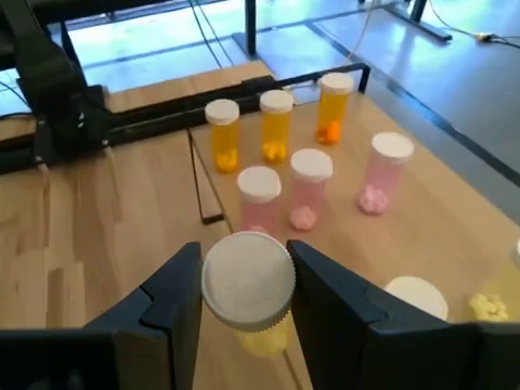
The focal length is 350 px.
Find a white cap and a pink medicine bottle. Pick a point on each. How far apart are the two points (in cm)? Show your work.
White cap: at (248, 274), depth ≈ 9.3 cm
Pink medicine bottle: at (258, 178), depth ≈ 22.1 cm
Offset across the image ≈ 3.7 cm
Depth offset = 22.1 − 9.3 = 12.8 cm
Distance = √(offset across the image² + depth offset²) = √(3.7² + 12.8²) = 13.3 cm
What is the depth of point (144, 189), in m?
0.523
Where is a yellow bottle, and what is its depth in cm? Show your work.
Pixel: (275, 99)
Edges: (276, 90), (276, 161)
Apparent size = 161 − 90 = 71 px
True size ≈ 6.3 cm
Depth = focal length × true size ÷ apparent size = 350 × 6.3 ÷ 71 = 31.1 cm
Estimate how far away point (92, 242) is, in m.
0.462
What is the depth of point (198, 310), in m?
0.091
